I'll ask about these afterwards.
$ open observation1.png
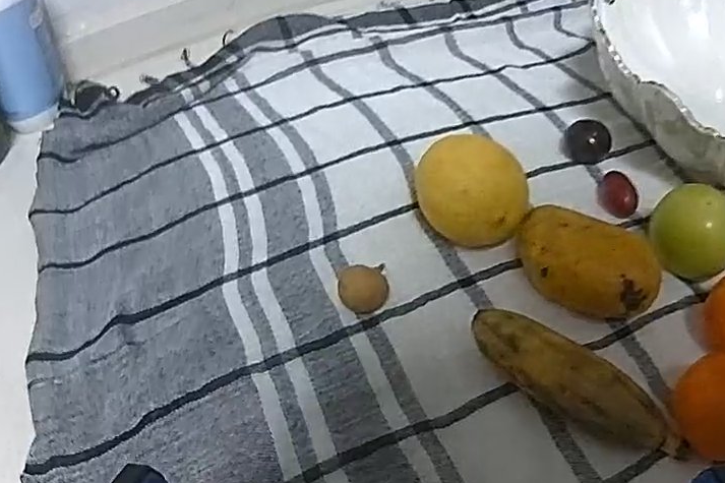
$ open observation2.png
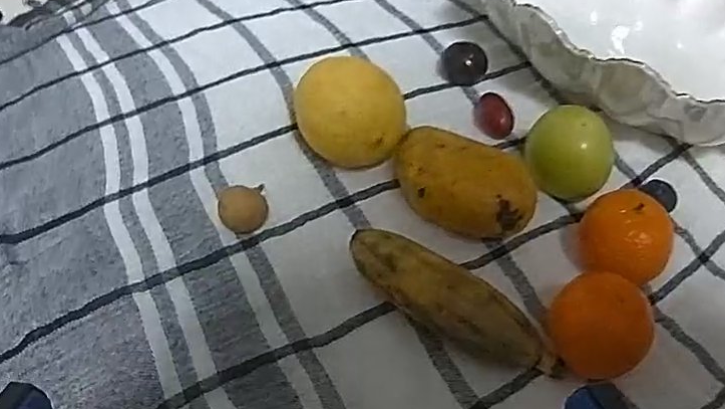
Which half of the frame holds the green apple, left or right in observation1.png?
Right.
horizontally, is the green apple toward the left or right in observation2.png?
Right.
